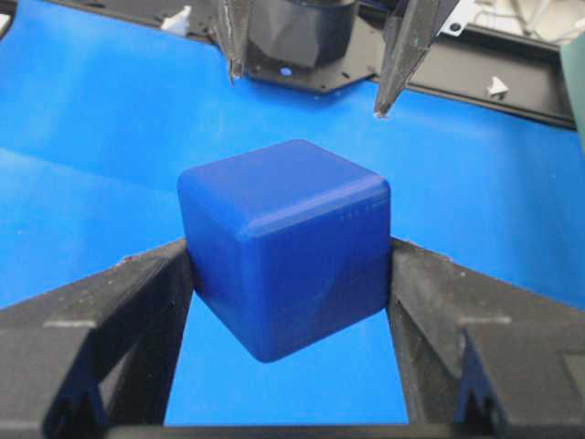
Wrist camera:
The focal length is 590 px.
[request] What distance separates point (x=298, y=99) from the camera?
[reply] It's about 66.5 centimetres away.
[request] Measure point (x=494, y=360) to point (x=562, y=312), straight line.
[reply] Roughly 2.0 centimetres in a straight line.
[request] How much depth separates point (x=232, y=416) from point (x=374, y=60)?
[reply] Looks like 29.1 centimetres.
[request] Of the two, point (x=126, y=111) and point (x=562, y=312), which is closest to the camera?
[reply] Point (x=562, y=312) is the nearer one.
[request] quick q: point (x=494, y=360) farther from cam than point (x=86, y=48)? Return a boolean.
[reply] false
